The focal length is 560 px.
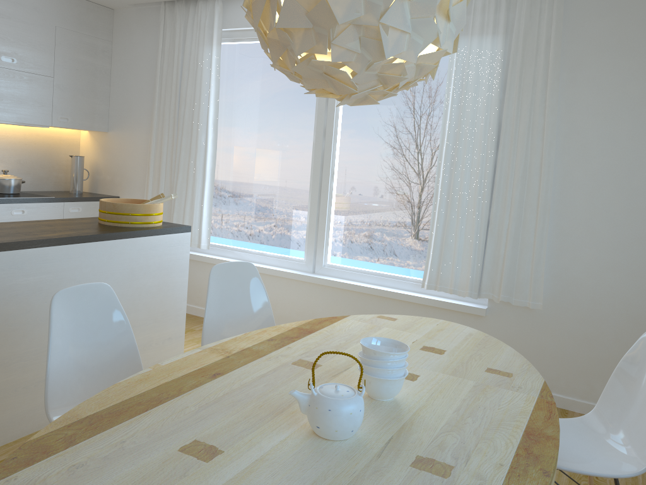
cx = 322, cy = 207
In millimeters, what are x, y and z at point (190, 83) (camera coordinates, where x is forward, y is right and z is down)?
(4752, -1130, -1050)

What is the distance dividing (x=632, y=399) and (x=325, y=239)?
102 inches

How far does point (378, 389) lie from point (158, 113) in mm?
3960

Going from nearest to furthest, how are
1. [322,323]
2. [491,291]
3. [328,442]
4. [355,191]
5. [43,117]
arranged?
[328,442] → [322,323] → [491,291] → [355,191] → [43,117]

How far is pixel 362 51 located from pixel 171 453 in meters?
1.06

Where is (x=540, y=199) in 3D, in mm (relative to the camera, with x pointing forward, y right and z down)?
(3456, 1345, -49)

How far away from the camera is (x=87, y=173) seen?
18.1 feet

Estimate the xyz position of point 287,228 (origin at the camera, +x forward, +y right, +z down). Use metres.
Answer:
(4.54, -0.28, 0.17)

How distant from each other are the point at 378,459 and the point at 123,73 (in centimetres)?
478

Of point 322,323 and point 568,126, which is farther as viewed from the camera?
point 568,126

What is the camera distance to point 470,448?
1.40m

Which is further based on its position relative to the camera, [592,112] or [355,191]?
[355,191]

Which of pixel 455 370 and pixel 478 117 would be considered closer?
pixel 455 370

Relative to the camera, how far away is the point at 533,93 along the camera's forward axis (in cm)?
348

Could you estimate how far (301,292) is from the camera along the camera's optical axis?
439 centimetres

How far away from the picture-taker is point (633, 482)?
2688mm

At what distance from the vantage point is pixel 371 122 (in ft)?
13.7

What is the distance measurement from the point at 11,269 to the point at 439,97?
283cm

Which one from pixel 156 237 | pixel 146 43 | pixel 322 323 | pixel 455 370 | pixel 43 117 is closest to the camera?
pixel 455 370

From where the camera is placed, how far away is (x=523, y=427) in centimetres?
154

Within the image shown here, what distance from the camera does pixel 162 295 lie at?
3.40 m

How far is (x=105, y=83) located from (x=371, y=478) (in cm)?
491

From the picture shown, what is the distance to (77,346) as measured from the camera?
2.00m
